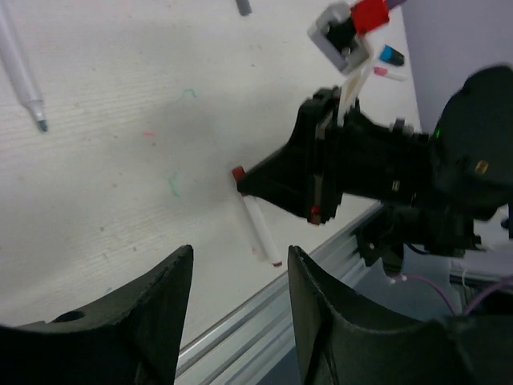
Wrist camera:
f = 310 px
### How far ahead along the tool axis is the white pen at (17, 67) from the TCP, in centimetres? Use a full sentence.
The forward offset of the white pen at (17, 67) from the gripper's fingertips along the gripper's axis is 12.7 cm.

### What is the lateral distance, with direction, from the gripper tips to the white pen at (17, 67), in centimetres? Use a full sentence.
The sideways correction needed to align the end effector with the white pen at (17, 67) is 15.9 cm left.

